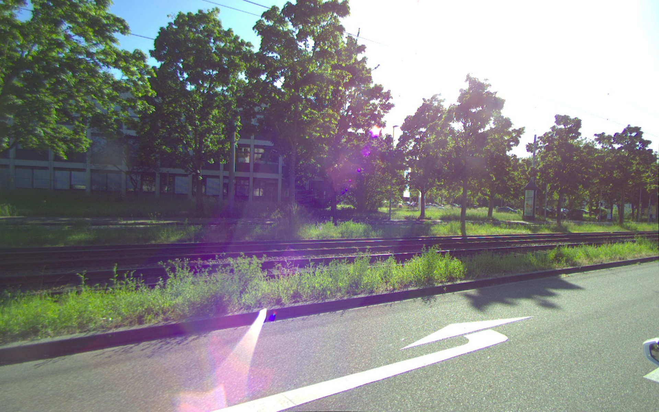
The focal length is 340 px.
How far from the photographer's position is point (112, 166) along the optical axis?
38.9m

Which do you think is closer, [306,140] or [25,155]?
[306,140]

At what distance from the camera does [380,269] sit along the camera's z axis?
625 cm

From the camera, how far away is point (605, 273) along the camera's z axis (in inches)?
314

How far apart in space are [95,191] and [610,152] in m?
49.2

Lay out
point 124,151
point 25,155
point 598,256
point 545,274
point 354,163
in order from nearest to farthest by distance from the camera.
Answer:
point 545,274 < point 598,256 < point 354,163 < point 124,151 < point 25,155

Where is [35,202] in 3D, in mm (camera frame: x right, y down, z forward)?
(-21348, -454, 24327)

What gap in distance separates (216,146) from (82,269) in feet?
57.2

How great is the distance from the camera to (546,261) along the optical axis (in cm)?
862

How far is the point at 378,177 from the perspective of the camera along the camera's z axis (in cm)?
4137

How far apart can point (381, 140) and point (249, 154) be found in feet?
61.4

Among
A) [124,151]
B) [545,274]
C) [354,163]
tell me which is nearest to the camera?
[545,274]

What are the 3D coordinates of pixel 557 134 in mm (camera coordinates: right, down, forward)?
(18062, -5714, 27124)

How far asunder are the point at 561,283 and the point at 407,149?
2981 centimetres

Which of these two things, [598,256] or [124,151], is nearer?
[598,256]

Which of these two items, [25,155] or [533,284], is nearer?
[533,284]

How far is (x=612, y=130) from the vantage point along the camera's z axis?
1302 inches

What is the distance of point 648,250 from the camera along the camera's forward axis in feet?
38.8

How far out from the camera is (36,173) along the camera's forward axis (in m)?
37.3

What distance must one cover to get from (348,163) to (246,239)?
18.8 metres

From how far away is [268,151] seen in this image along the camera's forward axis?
4328 centimetres

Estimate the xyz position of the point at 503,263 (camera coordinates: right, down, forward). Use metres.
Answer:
(4.03, 1.24, 7.97)

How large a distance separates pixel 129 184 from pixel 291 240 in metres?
34.6
